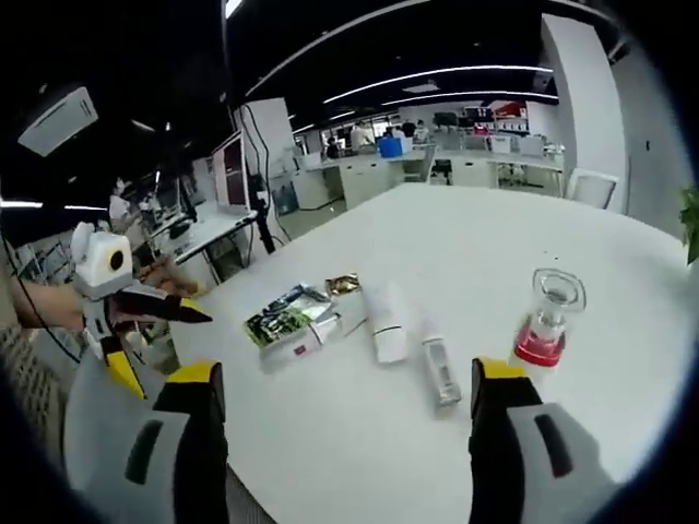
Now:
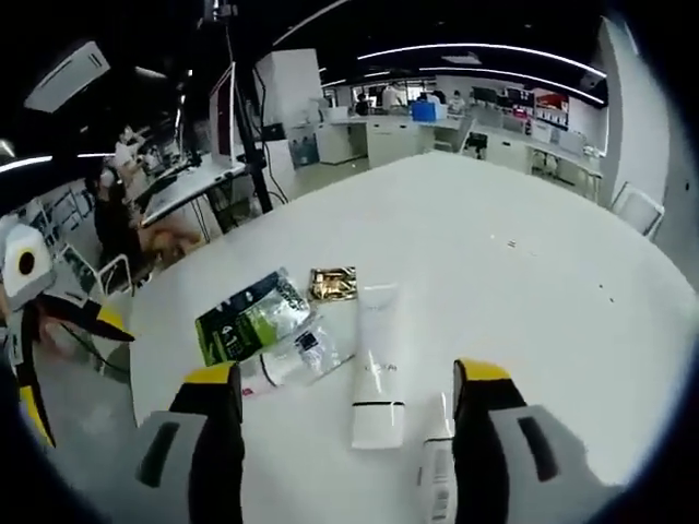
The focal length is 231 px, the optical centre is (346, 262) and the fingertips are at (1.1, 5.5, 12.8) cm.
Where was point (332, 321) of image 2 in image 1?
[348, 305]
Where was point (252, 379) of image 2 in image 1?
[305, 340]
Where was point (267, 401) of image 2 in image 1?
[315, 356]
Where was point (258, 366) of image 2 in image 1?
[309, 332]
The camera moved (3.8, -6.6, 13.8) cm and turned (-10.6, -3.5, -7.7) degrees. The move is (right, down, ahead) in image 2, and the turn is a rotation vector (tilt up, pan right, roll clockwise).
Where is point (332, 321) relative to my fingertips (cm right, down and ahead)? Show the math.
Match in image 1: (348, 305)
Lens distortion: small
Without the rotation = (348, 305) rotated by (10.6, 3.5, 7.7) degrees = (359, 263)
Disparity in y = 263 - 321 = -58 px
Pixels from centre = 263 - 262 = 1 px
Depth = (focal length × move down - pixels from centre × move ahead) / disparity = (231 × (-6.6) - 1 × 13.8) / (-58) = (-1524.6 - 13.8) / (-58) = -1538.4 / (-58) = 26.5 cm
Right of the camera ≈ -1.6 cm
Down from the camera ≈ 7.0 cm
Offset = (right, down, depth) - fingertips = (-1.6, 7.0, 26.5) - (1.1, 5.5, 12.8) = (-2.7, 1.5, 13.7) cm
Is that point where the fingertips would close? no
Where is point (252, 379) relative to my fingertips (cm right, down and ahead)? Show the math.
Match in image 1: (305, 340)
Lens distortion: too large to triangulate
Depth ≈ 17.7 cm
Right of the camera ≈ -8.5 cm
Down from the camera ≈ 10.6 cm
Offset = (right, down, depth) - fingertips = (-8.5, 10.6, 17.7) - (1.1, 5.5, 12.8) = (-9.6, 5.1, 4.9) cm
Is that point where the fingertips would close? no
